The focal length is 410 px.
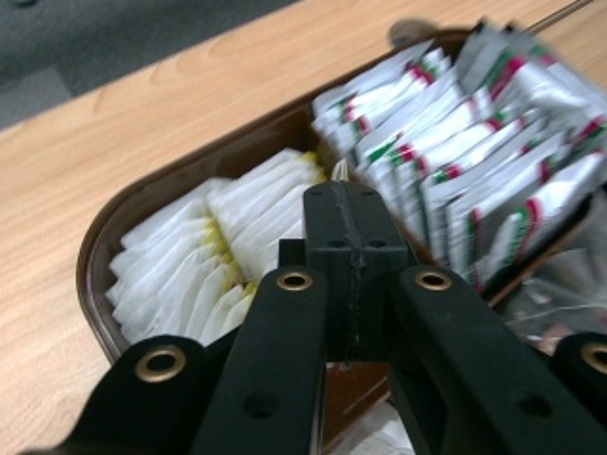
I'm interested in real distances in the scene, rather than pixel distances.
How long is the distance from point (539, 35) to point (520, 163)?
0.675 feet

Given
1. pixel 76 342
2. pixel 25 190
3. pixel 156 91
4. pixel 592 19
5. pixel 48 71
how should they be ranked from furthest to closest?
pixel 48 71
pixel 592 19
pixel 156 91
pixel 25 190
pixel 76 342

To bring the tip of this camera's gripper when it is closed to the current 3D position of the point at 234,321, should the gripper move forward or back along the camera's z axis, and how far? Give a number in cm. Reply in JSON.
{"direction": "forward", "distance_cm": 6.5}

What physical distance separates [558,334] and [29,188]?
0.939ft

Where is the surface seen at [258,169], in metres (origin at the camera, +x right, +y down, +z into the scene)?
(-0.022, -0.029, 0.205)

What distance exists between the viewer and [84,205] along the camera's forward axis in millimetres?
239

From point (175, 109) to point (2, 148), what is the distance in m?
0.106

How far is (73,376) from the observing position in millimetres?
198

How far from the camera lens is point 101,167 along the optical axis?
0.252 m

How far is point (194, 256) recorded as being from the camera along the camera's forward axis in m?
0.184

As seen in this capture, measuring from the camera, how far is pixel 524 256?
0.190 meters

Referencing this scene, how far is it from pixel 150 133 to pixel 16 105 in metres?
1.201

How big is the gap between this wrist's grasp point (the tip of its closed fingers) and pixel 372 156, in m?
0.096

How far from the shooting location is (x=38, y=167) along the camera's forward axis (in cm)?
24.9

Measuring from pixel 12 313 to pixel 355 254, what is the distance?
0.666ft

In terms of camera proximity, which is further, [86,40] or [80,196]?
[86,40]

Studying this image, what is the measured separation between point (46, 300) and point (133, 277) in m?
0.073

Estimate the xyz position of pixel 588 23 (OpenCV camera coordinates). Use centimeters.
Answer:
(23.8, -17.0, 33.7)

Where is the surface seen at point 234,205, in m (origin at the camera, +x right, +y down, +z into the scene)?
(-0.033, -0.010, 0.194)

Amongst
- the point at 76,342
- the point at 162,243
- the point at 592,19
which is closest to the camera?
the point at 162,243

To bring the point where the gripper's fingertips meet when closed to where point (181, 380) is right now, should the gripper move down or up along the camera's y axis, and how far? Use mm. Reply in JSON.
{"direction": "down", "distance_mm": 19}

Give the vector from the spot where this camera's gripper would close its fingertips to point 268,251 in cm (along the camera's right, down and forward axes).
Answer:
(-2.7, 0.9, 7.5)

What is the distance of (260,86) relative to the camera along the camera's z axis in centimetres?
29.0

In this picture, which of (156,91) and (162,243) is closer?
(162,243)

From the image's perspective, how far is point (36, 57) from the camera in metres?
1.260

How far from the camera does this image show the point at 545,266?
181mm
